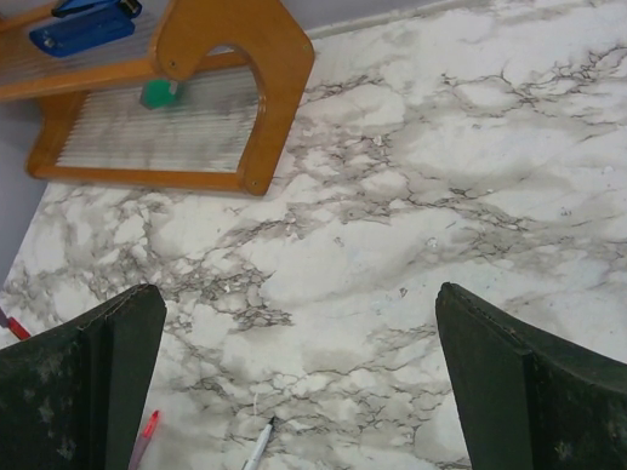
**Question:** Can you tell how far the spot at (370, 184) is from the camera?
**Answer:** 43.0 centimetres

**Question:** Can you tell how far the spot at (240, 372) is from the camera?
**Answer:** 42.6 centimetres

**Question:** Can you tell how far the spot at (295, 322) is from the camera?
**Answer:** 41.6 centimetres

